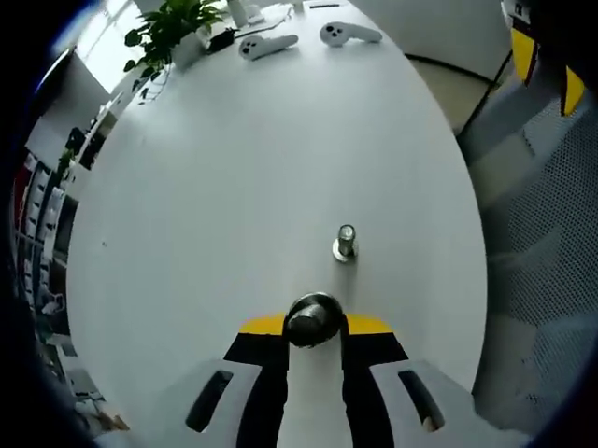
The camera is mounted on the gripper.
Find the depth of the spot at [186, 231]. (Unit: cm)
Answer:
19
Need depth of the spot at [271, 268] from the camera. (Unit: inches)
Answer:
7
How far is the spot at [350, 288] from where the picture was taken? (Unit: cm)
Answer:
15
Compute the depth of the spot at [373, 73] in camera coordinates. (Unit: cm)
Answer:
23
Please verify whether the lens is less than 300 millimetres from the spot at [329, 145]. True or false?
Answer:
true
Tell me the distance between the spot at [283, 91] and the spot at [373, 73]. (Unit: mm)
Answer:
146
